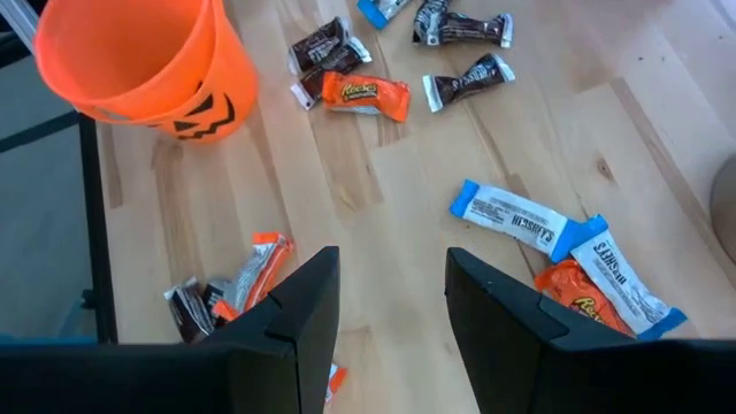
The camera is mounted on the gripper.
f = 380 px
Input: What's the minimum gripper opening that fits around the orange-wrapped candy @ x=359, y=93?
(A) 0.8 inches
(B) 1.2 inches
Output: (B)
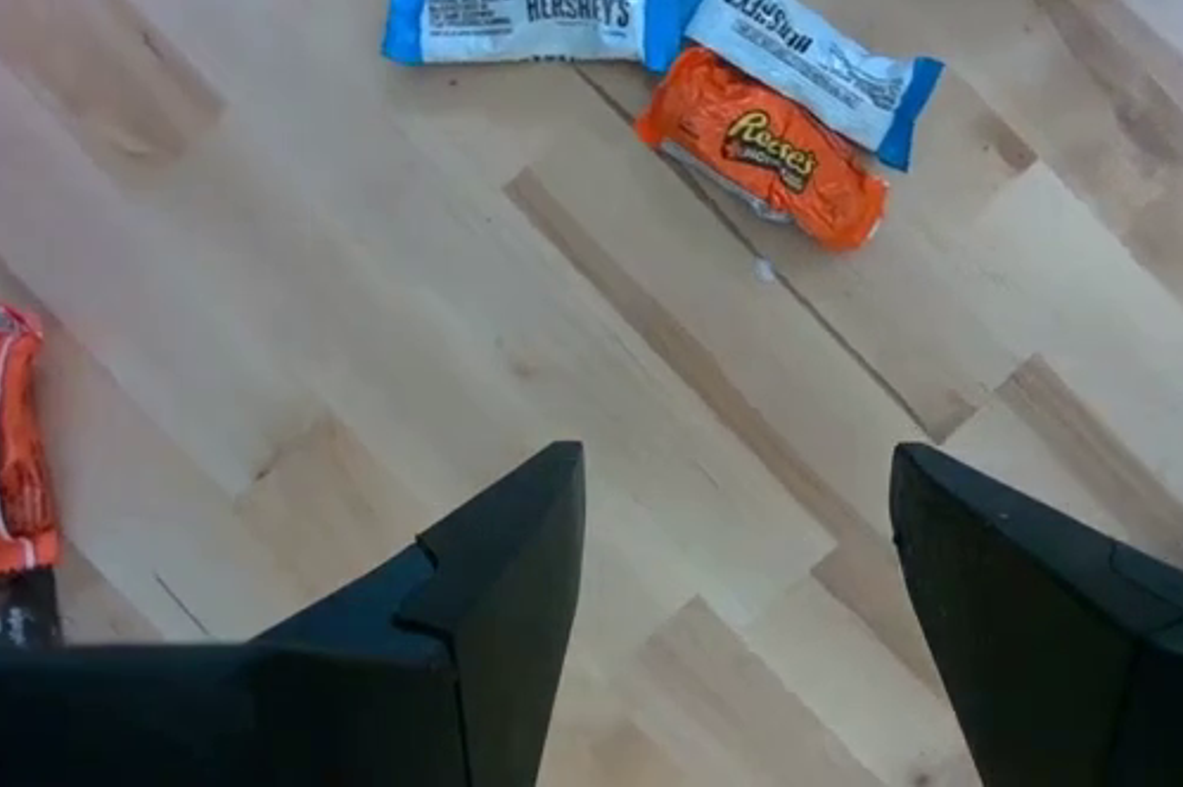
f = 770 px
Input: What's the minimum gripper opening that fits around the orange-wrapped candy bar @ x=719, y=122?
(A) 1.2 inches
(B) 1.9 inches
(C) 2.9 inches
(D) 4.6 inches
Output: (A)
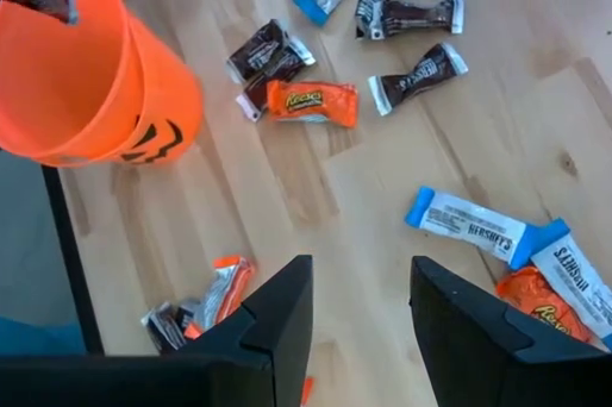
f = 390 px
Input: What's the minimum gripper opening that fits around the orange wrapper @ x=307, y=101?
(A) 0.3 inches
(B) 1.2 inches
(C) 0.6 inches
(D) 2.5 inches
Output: (B)
